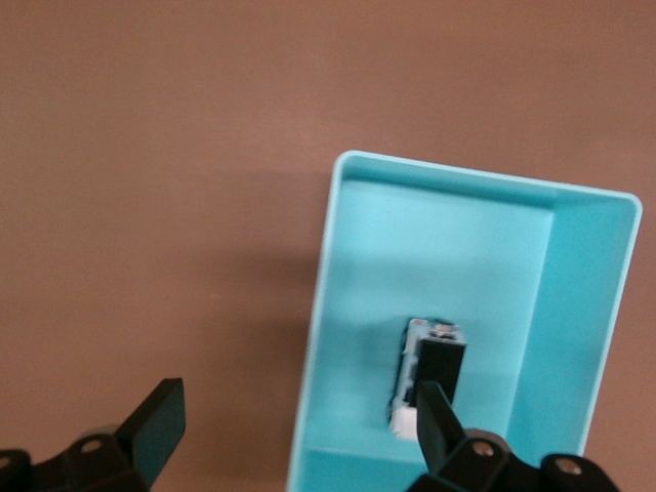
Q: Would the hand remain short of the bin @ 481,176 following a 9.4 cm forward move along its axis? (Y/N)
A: Y
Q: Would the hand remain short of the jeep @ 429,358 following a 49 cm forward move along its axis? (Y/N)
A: N
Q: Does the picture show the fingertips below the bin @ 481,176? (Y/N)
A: Y
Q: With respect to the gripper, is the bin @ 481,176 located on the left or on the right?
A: Right
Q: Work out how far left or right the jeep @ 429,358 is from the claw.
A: Right 0.105 m
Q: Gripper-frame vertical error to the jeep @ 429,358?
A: Down 0.067 m
